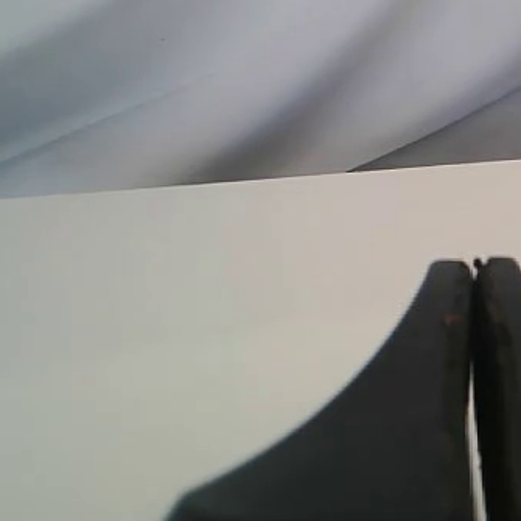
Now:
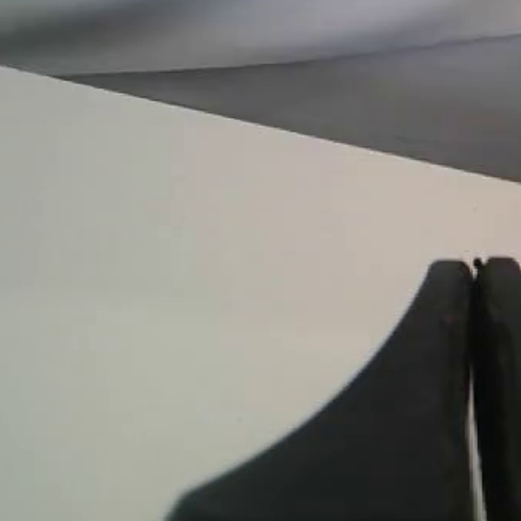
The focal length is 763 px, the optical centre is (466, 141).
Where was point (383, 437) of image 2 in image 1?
on the gripper
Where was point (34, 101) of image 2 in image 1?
[217, 198]
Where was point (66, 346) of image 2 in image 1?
[297, 358]
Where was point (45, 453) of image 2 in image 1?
hidden
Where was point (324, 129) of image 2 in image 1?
hidden
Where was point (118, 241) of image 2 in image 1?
[319, 273]
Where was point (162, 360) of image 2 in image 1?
hidden
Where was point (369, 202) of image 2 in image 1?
out of view
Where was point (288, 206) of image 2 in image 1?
[464, 211]
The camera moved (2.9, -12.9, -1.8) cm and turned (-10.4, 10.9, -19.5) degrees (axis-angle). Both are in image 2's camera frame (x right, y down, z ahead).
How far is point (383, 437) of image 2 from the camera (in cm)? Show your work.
In image 1: it moves with the camera, so can't triangulate
Depth by eye ≈ 6.8 cm
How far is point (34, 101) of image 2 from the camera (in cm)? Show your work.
In image 1: (217, 198)
Lens distortion: too large to triangulate
Depth by eye ≈ 62.3 cm
